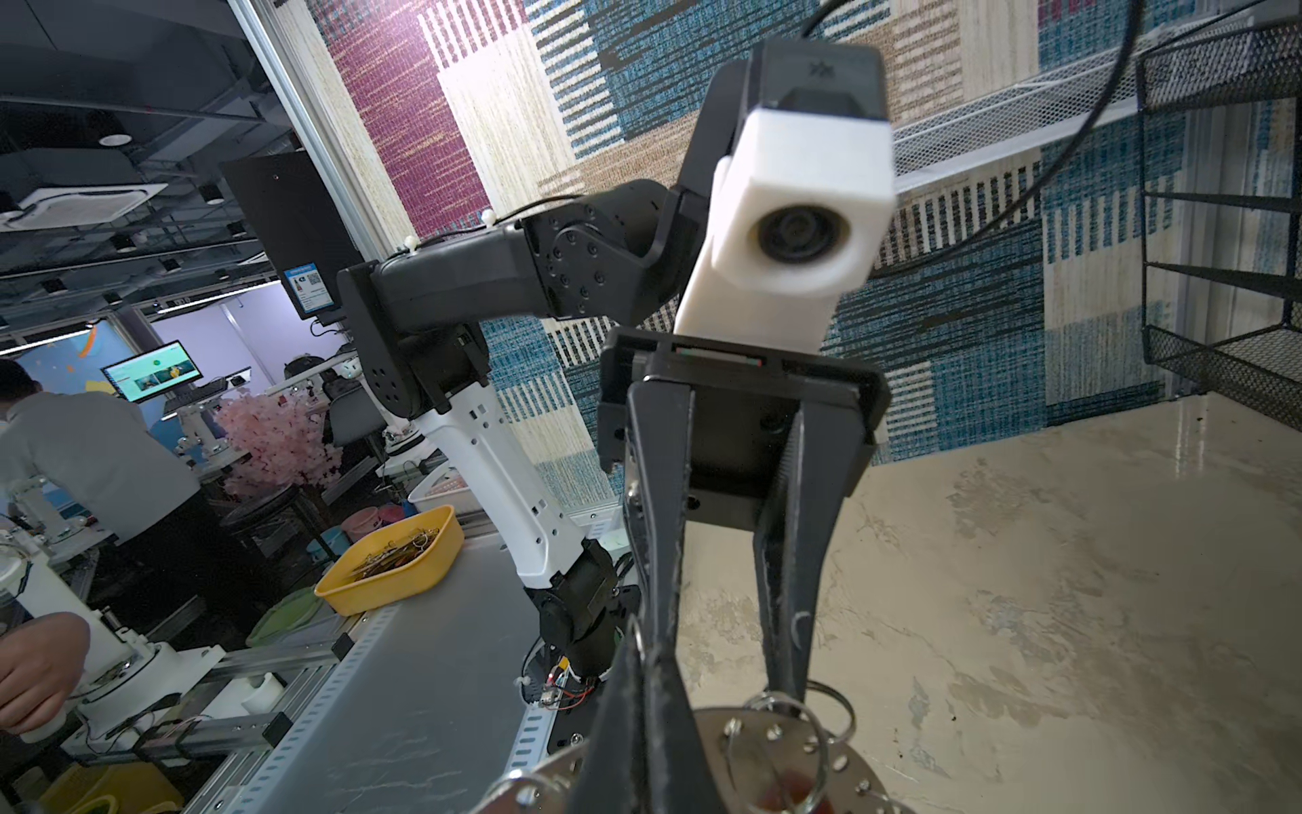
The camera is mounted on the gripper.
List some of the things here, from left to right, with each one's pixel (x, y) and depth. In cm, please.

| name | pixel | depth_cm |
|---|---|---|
| black panel | [284, 200] | 72.8 |
| yellow plastic basket | [348, 597] | 78.4 |

